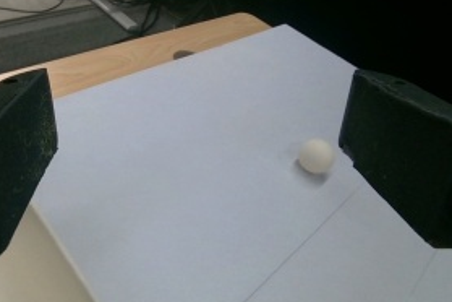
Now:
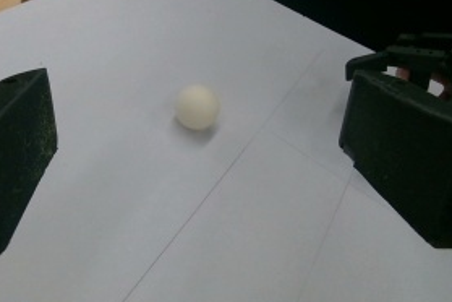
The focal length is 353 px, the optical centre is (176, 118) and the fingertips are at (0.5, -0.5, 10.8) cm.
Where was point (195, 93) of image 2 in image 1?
[316, 145]
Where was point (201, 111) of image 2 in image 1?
[320, 158]
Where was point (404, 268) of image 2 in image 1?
out of view
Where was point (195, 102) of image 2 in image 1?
[315, 152]
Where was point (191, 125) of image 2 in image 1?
[311, 169]
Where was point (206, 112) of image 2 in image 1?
[324, 160]
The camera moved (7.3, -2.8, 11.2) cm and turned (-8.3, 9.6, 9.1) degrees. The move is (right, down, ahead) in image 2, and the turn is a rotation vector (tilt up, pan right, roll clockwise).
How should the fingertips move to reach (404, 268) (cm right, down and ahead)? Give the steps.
Match in image 1: out of view, so can't triangulate
Estimated depth ≈ 27.2 cm
Right of the camera ≈ 17.8 cm
Down from the camera ≈ 11.7 cm
From the fingertips = (right, down, depth) − fingertips = (17.8, 11.7, 27.2) − (0.5, -0.5, 10.8) = (17.3, 12.2, 16.4) cm
Would the fingertips close on that exact spot? no
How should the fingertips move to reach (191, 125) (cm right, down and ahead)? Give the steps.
Match in image 1: (311, 169)
Lens distortion: small
With the camera's turn undone = (311, 169) rotated by (8.3, -9.6, -9.1) degrees = (248, 100)
Shift in x = 248 − 191 = 57 px
Pixels from centre = 248 − 176 = 72 px
Depth = (focal length × move right − pixels from centre × move ahead) / shift = (353 × 7.3 − 72 × 11.2) / 57 = (2576.9 − 806.4) / 57 = 1770.5 / 57 = 31.1 cm
Right of the camera = (x − centre x) × depth / focal length = (191 − 176) × 31.1 / 353 = 1.3 cm
Down from the camera = (y − centre y) × depth / focal length = (125 − 118) × 31.1 / 353 = 0.6 cm
From the fingertips = (right, down, depth) − fingertips = (1.3, 0.6, 31.1) − (0.5, -0.5, 10.8) = (0.8, 1.1, 20.3) cm
Would the fingertips close on that exact spot? no
